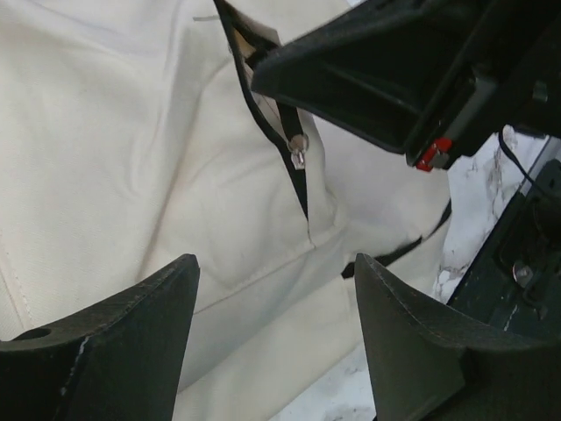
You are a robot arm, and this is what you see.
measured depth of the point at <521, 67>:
5.2 inches
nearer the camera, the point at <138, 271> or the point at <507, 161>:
The point at <138, 271>
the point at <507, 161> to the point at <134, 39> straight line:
17.2 inches
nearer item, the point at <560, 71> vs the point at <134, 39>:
The point at <560, 71>
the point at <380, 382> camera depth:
4.1 inches
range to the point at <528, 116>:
6.1 inches
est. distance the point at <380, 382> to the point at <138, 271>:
5.3 inches
